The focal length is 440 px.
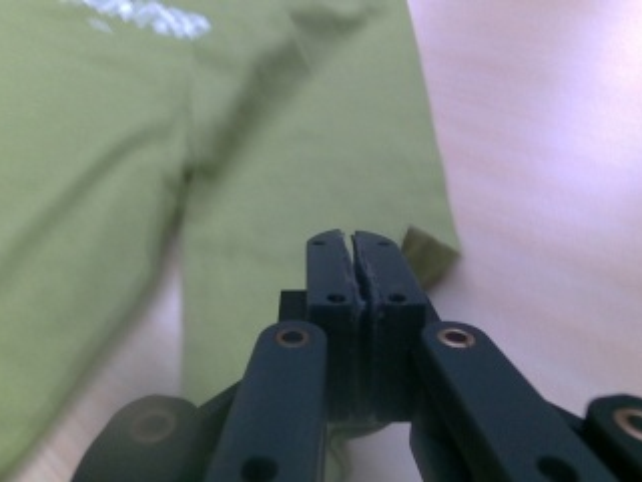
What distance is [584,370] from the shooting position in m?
0.155

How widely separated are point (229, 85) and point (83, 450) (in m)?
0.200

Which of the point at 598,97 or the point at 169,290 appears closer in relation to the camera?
the point at 169,290

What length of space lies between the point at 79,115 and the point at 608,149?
283mm

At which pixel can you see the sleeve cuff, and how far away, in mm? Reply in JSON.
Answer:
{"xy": [430, 250], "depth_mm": 180}

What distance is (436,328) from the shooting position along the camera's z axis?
7.4 cm

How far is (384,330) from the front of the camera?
0.255 feet

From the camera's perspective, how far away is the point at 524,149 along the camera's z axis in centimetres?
21.6

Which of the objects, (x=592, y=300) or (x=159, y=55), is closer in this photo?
(x=592, y=300)

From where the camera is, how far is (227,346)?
165 mm

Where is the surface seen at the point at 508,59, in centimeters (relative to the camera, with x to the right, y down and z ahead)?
(11.0, -10.7, 25.9)

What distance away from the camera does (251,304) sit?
17.5 centimetres

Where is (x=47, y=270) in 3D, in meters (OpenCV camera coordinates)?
(-0.121, 0.013, 0.188)

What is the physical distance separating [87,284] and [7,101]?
0.156 metres

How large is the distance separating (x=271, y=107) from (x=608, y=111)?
178mm

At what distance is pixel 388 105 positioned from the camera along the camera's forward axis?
24.0 centimetres

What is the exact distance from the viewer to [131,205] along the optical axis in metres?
0.207

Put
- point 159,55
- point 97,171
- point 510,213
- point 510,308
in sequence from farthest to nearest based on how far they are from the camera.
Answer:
point 159,55, point 97,171, point 510,213, point 510,308
